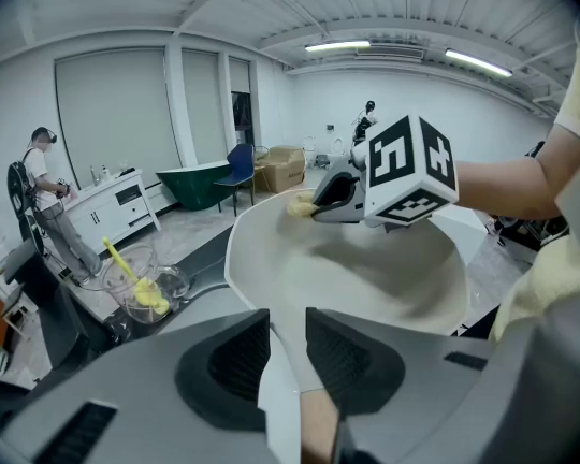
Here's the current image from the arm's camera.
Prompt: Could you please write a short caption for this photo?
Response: A gripper with black-and-white markers reaches over a large pale basin in a white-walled room.

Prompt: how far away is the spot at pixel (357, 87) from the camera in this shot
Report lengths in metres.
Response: 3.03

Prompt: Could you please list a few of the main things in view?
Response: Gripper, large pale basin, clear bowl, chair, cabinet, people

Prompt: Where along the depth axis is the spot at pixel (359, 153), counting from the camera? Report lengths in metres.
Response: 0.15

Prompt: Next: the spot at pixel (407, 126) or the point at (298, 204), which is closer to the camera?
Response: spot at pixel (407, 126)

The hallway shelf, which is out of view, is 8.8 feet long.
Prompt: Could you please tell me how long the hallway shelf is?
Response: 8.8 feet

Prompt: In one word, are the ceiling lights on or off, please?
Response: On

